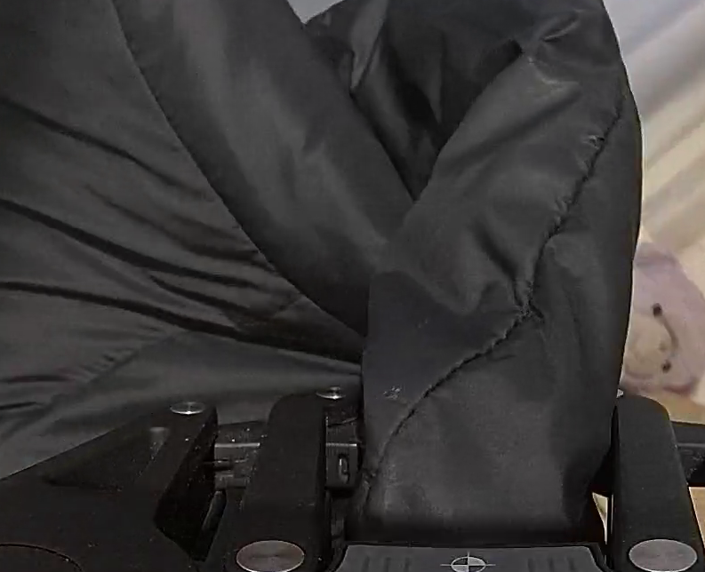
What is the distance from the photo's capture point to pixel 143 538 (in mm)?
68

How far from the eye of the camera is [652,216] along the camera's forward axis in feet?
2.725

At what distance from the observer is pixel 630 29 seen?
0.686 meters

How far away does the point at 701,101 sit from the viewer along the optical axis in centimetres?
79.6

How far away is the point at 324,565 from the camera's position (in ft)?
0.226

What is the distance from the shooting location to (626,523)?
67 millimetres

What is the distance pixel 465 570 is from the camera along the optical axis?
0.206 ft

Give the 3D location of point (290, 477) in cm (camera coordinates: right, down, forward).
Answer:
(-0.8, 2.4, 8.2)

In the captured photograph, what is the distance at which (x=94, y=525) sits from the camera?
0.070 m

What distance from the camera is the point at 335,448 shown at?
0.093 metres
